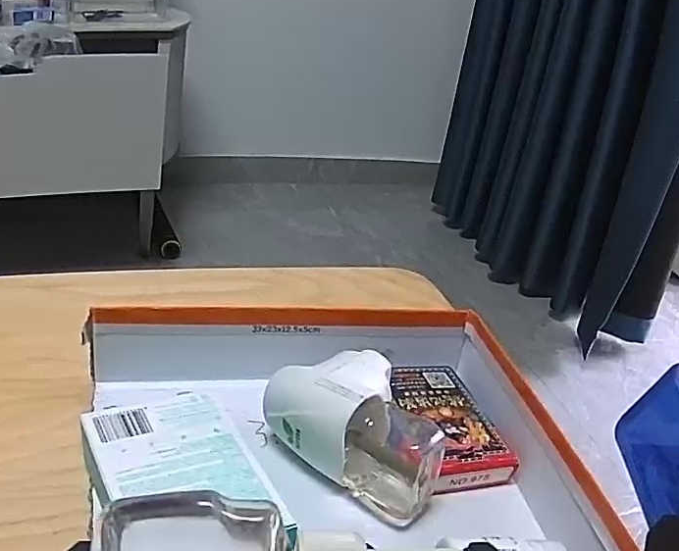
Prompt: the surface at x=664, y=391 vs the surface at x=617, y=204, which is further away
Response: The surface at x=617, y=204 is the farther one.

Prompt: Tell me how far into the scene the surface at x=568, y=130 sits, measured from the camera. Measure in metres.
Response: Close to 1.32 meters.

Prompt: Point to the orange-rimmed tray, then give the depth in metres.
Response: x=514, y=413, 0.39 meters

